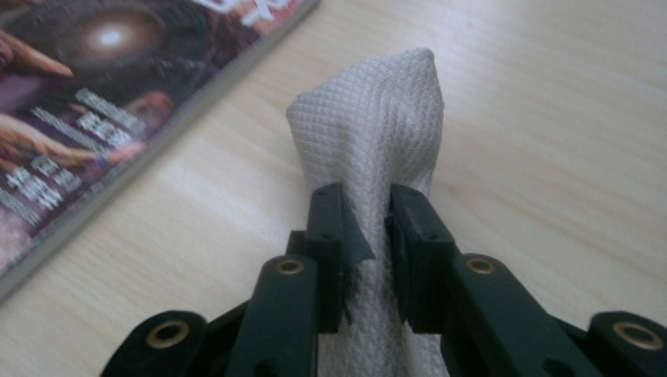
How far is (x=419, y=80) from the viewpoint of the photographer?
0.358 feet

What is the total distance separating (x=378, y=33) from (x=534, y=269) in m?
0.151

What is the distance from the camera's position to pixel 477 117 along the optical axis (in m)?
0.177

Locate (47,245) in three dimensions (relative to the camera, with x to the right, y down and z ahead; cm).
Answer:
(-10.5, 2.1, 12.5)

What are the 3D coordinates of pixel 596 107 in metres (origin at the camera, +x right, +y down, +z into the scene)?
(0.146, -0.045, 0.187)

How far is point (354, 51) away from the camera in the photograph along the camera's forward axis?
0.195m

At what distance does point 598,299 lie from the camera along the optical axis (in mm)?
135

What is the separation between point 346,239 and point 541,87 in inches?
6.75

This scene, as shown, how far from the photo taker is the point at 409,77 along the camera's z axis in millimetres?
108

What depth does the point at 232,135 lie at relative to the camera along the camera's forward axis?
0.160 m

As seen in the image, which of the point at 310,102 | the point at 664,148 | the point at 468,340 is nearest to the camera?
the point at 468,340

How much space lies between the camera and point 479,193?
155 mm

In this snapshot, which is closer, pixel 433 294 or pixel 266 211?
pixel 433 294

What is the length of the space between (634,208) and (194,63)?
0.221 metres

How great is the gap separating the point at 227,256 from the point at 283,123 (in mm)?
69

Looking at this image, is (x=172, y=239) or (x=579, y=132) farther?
(x=579, y=132)

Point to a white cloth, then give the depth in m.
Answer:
(375, 134), 0.095 m

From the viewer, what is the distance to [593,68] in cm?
20.3
